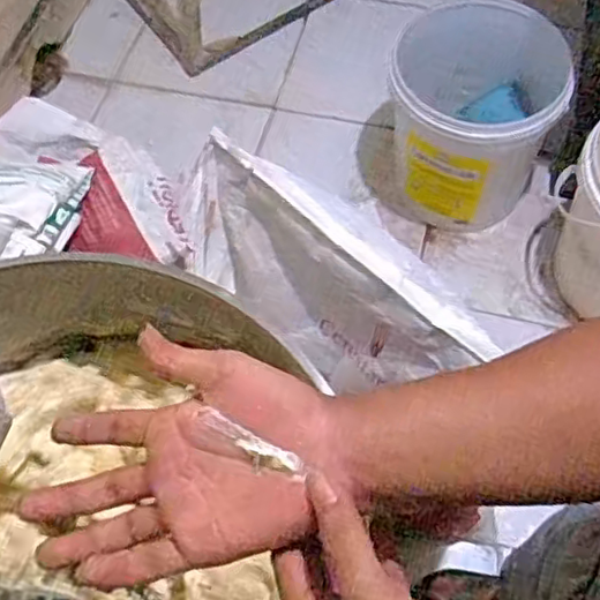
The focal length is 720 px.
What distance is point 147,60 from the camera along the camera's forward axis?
2077 millimetres

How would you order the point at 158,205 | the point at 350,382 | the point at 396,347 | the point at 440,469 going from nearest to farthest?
the point at 440,469 → the point at 396,347 → the point at 350,382 → the point at 158,205

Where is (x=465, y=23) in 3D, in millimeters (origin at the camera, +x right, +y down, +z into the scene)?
(327, -543, 1345)

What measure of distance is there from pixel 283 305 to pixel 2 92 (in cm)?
138.7

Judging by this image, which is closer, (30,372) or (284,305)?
(30,372)

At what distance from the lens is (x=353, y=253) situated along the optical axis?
27.14 inches

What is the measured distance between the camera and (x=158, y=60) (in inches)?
81.64

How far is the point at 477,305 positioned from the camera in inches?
58.28

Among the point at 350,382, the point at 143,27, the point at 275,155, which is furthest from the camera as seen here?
the point at 143,27

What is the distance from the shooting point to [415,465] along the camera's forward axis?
348 millimetres

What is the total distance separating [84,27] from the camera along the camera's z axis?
1.996m

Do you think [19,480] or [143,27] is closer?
[19,480]

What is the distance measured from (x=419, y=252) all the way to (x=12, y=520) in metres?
0.973

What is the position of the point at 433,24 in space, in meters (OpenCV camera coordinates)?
(0.268, -0.551, 1.371)

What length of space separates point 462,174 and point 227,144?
0.719 meters

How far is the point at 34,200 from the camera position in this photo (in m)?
1.172

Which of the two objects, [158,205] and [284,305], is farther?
[158,205]

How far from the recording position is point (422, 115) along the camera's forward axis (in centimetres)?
122.0

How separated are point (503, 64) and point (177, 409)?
118.8 cm

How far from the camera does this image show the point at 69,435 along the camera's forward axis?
407 millimetres

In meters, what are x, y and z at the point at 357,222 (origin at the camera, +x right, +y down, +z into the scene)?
(0.119, -0.163, 1.467)

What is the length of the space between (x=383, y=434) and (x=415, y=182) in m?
1.242

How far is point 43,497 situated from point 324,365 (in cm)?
46.6
